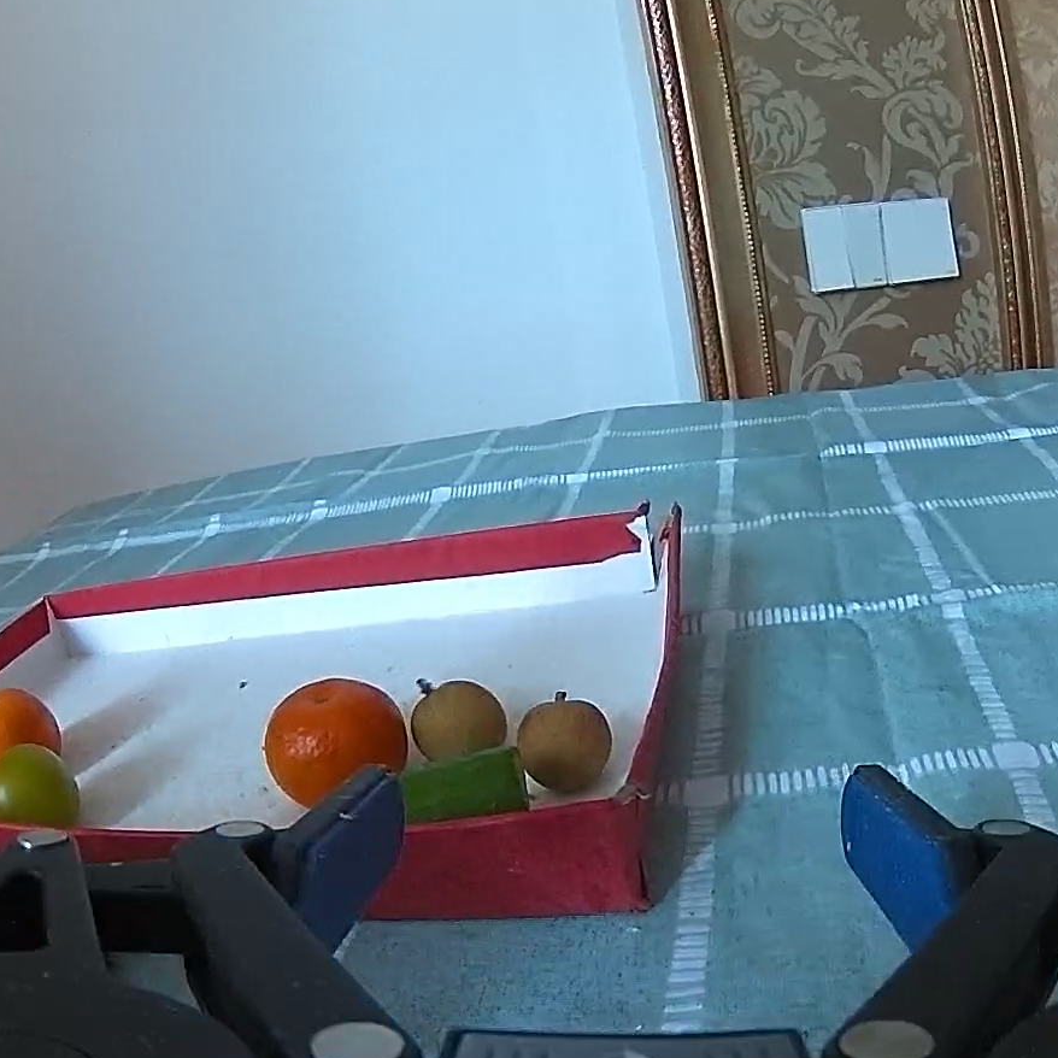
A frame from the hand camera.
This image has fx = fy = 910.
[request] Looking through the camera, how would the red box @ (528, 607) have to move, left/right, up/down and forward/back, to end up at the green round fruit @ (33, 787)? In millimeters, please. Use signs: + is right and up and forward.
[reply] [-150, -54, -131]
[request] From this view, does the small brown fruit @ (562, 739) appear narrower than 56 mm? Write 1 for yes and 0 for no.
[reply] 1
[request] If the green round fruit @ (33, 787) stays put, which way does the small brown fruit @ (562, 739) go to reach it, right or left?
[reply] left
[request] Does the small brown fruit @ (562, 739) lie closer to the camera than the red box @ (528, 607), or farther from it?
[reply] closer
